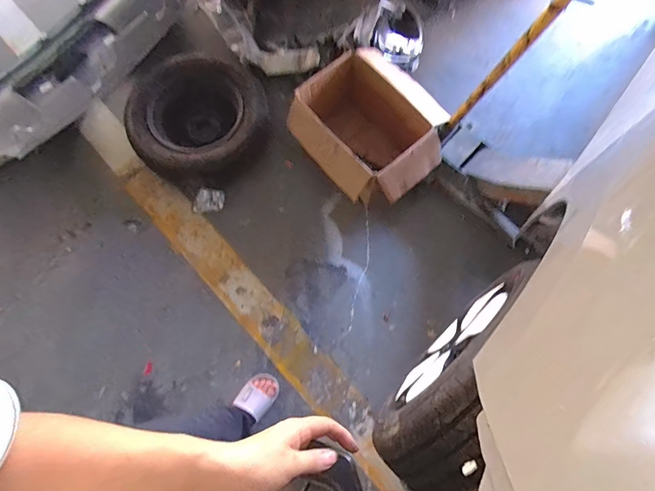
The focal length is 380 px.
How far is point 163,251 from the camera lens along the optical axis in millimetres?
1405

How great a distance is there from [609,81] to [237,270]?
1666 millimetres

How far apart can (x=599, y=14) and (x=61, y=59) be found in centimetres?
225.9

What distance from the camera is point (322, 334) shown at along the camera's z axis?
1276 mm

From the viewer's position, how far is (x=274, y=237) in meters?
1.37

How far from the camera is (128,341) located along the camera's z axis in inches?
53.06

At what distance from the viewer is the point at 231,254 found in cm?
135.8

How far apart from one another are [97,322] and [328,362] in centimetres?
85.3

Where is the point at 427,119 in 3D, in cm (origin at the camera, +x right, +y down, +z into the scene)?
(39.1, -49.4, 148.4)

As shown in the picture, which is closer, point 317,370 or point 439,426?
point 439,426

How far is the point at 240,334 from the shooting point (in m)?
1.31

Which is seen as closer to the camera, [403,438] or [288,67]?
[403,438]

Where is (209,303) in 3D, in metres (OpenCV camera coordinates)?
(-0.422, 0.208, 1.351)

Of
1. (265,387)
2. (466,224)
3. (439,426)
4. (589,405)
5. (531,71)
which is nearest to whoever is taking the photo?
(589,405)

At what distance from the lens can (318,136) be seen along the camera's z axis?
128.3cm

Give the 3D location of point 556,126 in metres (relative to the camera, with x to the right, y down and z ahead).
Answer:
(0.904, -0.470, 1.490)

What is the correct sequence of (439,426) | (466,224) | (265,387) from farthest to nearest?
(466,224), (265,387), (439,426)

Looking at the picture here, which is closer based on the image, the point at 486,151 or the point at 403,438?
the point at 403,438

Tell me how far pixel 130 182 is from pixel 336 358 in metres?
0.98

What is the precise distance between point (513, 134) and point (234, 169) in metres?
1.07

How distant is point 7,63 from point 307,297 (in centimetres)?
162.3

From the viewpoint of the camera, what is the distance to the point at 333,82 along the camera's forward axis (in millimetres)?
1259

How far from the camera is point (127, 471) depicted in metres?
0.36
